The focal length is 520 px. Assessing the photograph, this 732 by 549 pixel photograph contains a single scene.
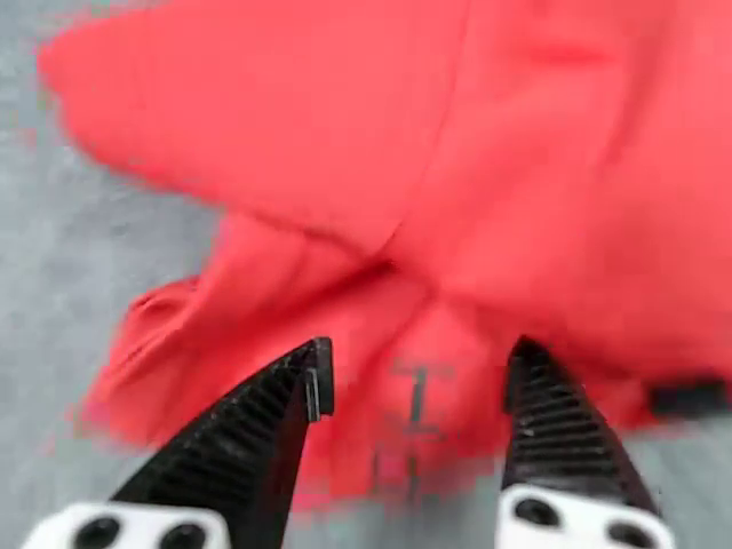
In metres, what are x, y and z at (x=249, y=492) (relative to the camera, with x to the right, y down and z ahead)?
(-0.016, 0.036, 0.084)

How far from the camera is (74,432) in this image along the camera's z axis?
14.1 cm

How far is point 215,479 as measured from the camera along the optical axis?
8.5 centimetres

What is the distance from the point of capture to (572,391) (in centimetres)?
10.4

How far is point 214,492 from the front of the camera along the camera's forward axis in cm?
8.3

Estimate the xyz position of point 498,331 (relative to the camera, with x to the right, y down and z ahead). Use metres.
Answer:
(0.035, 0.015, 0.124)

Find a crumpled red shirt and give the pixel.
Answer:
(458, 173)

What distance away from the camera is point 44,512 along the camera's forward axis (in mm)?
141

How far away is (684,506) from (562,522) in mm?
88

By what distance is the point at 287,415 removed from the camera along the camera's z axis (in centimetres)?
10.1

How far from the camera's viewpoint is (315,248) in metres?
0.124

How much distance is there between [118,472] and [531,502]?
11.2 cm

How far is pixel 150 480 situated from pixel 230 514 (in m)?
0.014

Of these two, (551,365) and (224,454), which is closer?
(224,454)

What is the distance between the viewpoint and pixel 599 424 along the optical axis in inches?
3.73

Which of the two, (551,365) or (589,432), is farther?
(551,365)

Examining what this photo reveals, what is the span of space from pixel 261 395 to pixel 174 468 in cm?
2.3
